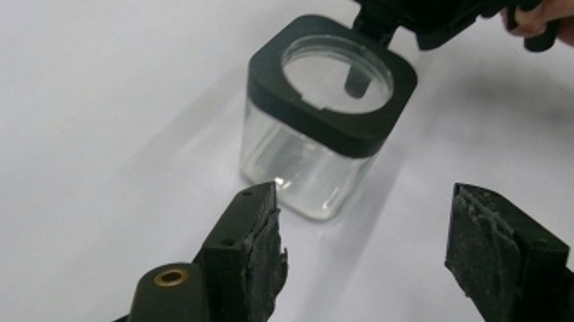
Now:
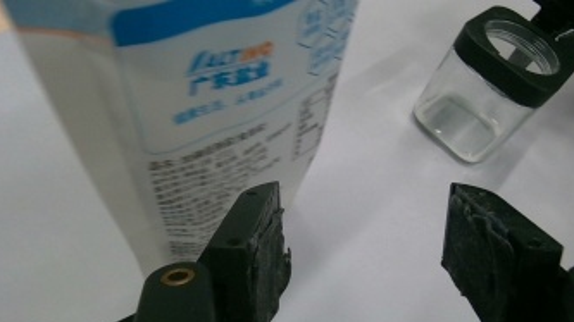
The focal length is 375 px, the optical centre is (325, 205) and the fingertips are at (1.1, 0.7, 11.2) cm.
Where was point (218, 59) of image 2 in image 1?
out of view
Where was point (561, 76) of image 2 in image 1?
[393, 106]
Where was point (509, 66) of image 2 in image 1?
[319, 114]
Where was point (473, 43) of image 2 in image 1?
[267, 92]
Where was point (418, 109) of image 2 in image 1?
[246, 162]
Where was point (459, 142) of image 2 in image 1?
[309, 192]
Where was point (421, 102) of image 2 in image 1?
[247, 154]
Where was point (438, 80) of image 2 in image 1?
[252, 132]
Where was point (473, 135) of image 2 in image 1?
[325, 177]
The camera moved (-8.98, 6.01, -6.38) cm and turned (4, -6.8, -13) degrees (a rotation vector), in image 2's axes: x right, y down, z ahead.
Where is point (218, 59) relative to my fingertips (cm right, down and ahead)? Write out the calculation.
In image 1: out of view, so can't triangulate
Depth by eye ≈ 9.4 cm
Right of the camera = (x - centre x) · depth / focal length = (218 - 325) · 9.4 / 375 = -2.7 cm
Down from the camera = (y - centre y) · depth / focal length = (59 - 205) · 9.4 / 375 = -3.7 cm
From the fingertips = (right, down, depth) - fingertips = (-2.7, -3.7, 9.4) - (1.1, 0.7, 11.2) = (-3.8, -4.4, -1.8) cm
Would closing now pinch that exact spot? no
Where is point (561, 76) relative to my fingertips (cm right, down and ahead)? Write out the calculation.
In image 1: (393, 106)
Lens distortion: small
Corrected for the turn = (393, 106) rotated by (-4, 6.8, 13) degrees = (457, 154)
Parallax in x = 457 - 561 = -104 px
Pixels from centre = 457 - 325 = 132 px
Depth = (focal length · move right - pixels from centre · move ahead) / parallax = (375 · (-8.98) - 132 · (-6.38)) / (-104) = (-3367.5 - (-842.16)) / (-104) = -2525.34 / (-104) = 24.3 cm
Right of the camera ≈ 15.5 cm
Down from the camera ≈ -8.5 cm
From the fingertips = (right, down, depth) - fingertips = (15.5, -8.5, 24.3) - (1.1, 0.7, 11.2) = (14.4, -9.2, 13.1) cm
Would closing now pinch that exact spot? no
